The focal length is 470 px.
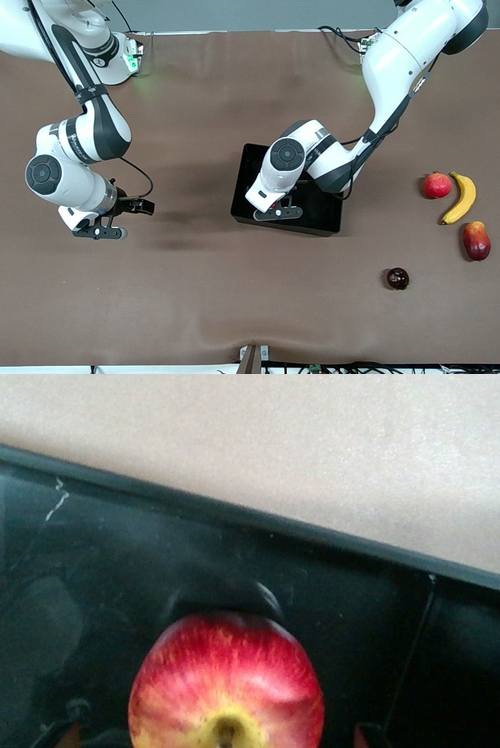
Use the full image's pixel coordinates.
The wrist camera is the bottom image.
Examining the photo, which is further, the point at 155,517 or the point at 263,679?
the point at 155,517

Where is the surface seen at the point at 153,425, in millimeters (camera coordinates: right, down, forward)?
(-42, -59, 204)

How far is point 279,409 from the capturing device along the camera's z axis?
0.679 ft

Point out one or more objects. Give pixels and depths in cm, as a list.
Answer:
- apple [226, 729]: 16.4 cm

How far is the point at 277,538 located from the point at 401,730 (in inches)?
4.45

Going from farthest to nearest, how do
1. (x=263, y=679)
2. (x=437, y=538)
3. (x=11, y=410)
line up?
(x=437, y=538) > (x=11, y=410) > (x=263, y=679)

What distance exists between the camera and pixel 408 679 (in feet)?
0.753

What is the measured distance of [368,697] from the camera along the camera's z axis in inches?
9.12

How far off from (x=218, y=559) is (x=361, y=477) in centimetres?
7.6

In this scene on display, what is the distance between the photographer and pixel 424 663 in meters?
0.224

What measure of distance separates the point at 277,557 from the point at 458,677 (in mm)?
96

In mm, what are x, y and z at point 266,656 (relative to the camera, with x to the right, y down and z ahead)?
(6, 34, 167)

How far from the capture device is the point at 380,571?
0.221 m

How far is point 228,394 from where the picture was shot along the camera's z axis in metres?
0.204

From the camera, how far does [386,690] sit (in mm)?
232

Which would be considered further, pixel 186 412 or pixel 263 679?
pixel 186 412

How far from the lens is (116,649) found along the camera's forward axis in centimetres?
21.9

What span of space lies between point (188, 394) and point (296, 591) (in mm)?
101
